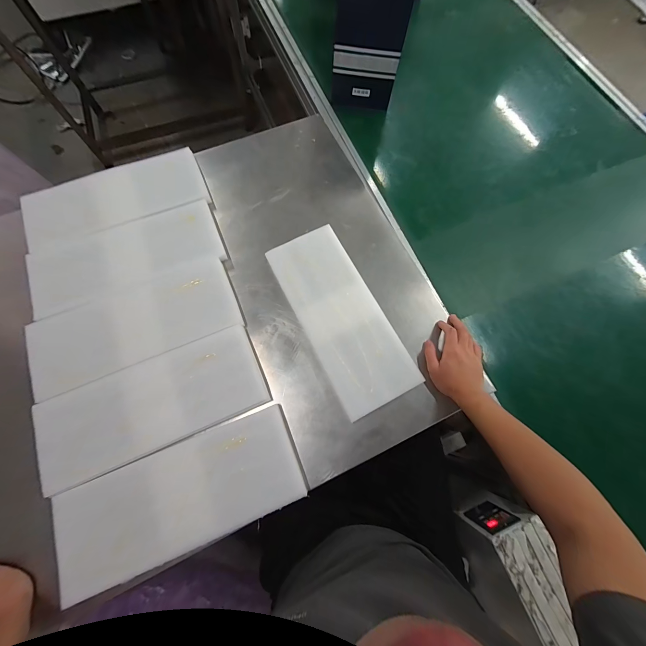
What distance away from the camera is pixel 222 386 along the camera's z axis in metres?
0.526

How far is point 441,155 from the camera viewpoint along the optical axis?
0.725 meters

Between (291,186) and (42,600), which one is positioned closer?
(42,600)

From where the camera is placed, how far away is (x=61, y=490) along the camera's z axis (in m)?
0.443

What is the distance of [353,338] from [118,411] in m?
0.437

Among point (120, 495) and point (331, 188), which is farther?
point (331, 188)

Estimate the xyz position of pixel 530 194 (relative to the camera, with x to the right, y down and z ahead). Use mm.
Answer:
(523, -324, 688)

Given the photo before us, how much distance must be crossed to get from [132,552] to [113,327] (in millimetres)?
388

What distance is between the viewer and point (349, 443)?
49.8 cm

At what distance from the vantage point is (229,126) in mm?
1654

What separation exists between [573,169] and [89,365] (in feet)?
4.086

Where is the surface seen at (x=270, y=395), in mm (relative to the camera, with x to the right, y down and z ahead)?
(-100, 139, 521)

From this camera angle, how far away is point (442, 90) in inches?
32.84

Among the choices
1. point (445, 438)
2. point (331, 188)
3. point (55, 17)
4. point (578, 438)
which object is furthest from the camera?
point (55, 17)

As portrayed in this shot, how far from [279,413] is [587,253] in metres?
0.813

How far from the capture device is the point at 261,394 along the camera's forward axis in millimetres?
522

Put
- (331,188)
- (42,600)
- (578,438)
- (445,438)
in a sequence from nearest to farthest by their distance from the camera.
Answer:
(42,600) < (578,438) < (331,188) < (445,438)

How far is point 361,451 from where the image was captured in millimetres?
492

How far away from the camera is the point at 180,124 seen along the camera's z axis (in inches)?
64.23

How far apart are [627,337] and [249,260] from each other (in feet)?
2.696

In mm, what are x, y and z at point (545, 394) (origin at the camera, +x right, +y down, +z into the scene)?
(455, 146, 558)

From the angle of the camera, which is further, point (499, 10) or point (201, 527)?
point (499, 10)

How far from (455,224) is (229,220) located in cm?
55.5
